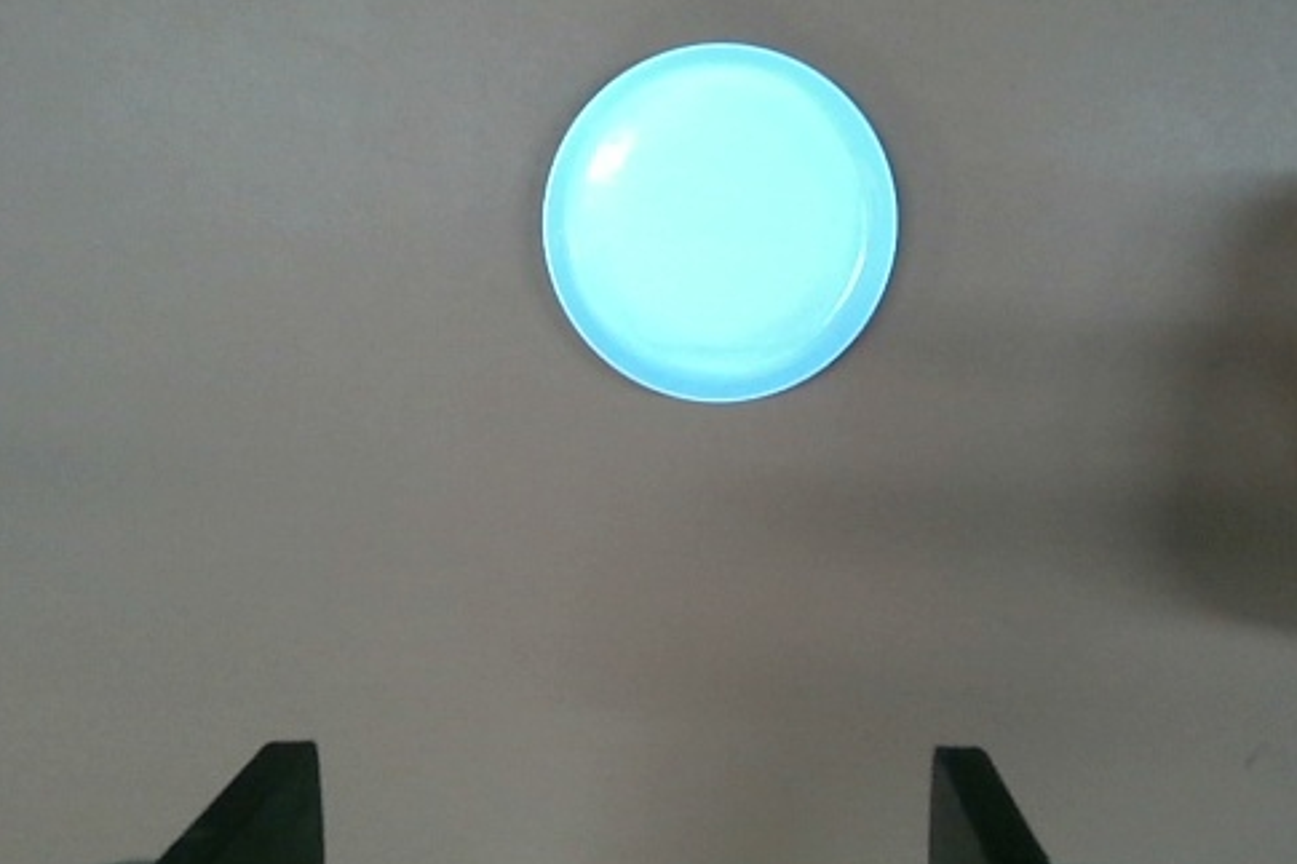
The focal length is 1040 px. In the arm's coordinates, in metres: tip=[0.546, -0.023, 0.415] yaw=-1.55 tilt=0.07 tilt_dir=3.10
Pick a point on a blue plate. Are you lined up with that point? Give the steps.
Blue plate: pixel (720, 193)
Spot straight below the gripper: (675, 406)
Error right in the image ≈ 0.026 m
Error up in the image ≈ 0.115 m
Image right, in the arm's axes = (cos(yaw), sin(yaw)) = (cos(-1.55), sin(-1.55)) = (0.021, -1.000)
Image up, in the arm's axes = (-sin(yaw), cos(yaw)) = (1.000, 0.021)
Move = error right * image right + error up * image up = 0.026 * (0.021, -1.000) + 0.115 * (1.000, 0.021) = (0.116, -0.024) m
New position = tip + move = (0.546, -0.023) + (0.116, -0.024) = (0.662, -0.047) m
Distance to move = sqrt(0.116^2 + (-0.024)^2) = 0.118 m
Lined up (within 0.02 m)? 0.118 >= 0.02, so no
